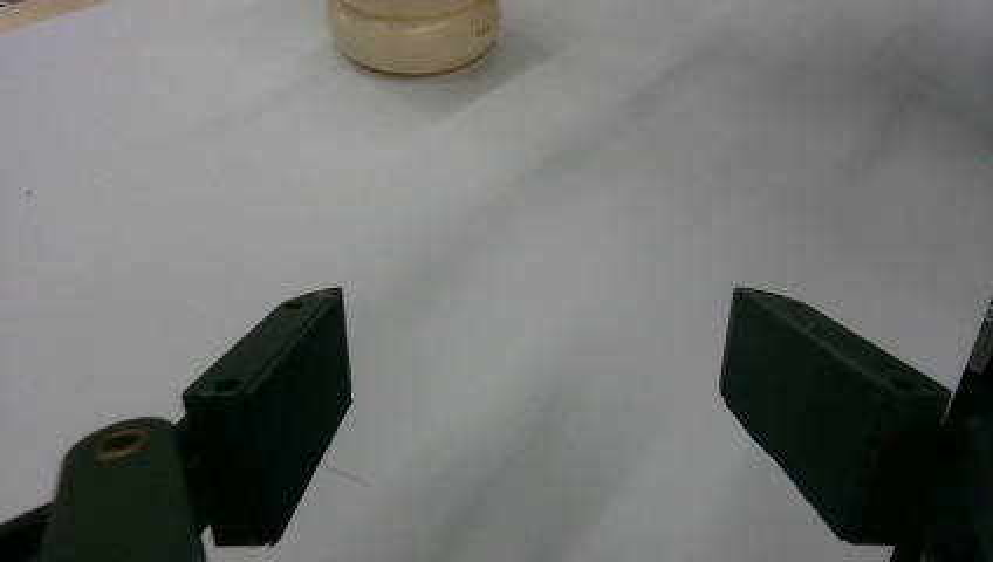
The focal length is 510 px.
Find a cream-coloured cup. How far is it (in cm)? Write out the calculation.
Location: (401, 36)
Opposite edges: (336, 37), (495, 37)
Apparent size = 495 − 336 = 159 px
Real size ≈ 9.0 cm
Depth = focal length × real size / apparent size = 510 × 9.0 / 159 = 28.9 cm
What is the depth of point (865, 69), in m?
0.325
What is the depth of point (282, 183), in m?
0.238
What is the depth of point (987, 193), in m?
0.256
